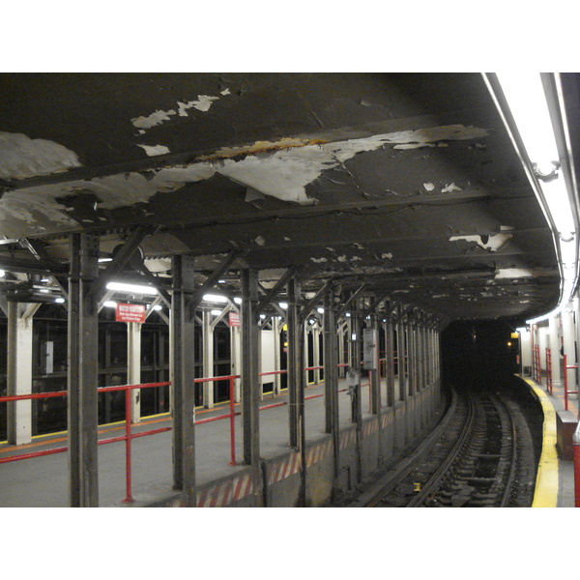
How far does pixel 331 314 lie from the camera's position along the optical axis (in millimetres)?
9961

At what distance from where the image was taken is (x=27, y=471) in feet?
21.6

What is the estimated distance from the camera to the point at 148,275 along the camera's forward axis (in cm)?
550

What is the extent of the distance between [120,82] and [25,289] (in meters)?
5.79

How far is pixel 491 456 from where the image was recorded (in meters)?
13.4

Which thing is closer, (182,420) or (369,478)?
(182,420)

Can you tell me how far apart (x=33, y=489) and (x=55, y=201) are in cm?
335

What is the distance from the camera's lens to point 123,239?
6.11 metres

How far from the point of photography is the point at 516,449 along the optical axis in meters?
13.9

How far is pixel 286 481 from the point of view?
7523 millimetres

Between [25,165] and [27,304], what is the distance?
18.0ft

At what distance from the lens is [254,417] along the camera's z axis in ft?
22.8

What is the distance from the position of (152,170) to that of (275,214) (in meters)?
1.29

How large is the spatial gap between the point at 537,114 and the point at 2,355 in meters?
8.98

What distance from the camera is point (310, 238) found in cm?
588

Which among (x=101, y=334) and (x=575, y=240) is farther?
(x=101, y=334)

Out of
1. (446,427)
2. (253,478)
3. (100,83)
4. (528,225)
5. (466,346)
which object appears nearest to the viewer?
(100,83)

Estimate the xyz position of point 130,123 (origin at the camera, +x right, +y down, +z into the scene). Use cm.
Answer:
(-88, -91, 282)

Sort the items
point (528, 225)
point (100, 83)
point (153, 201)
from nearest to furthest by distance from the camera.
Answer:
point (100, 83), point (153, 201), point (528, 225)

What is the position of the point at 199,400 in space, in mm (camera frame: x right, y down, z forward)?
(-2378, 2912, 13547)

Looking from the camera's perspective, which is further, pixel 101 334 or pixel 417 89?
pixel 101 334

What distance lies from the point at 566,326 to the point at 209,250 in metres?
12.6

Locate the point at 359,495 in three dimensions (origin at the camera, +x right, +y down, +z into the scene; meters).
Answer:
(1.27, 3.77, 9.45)
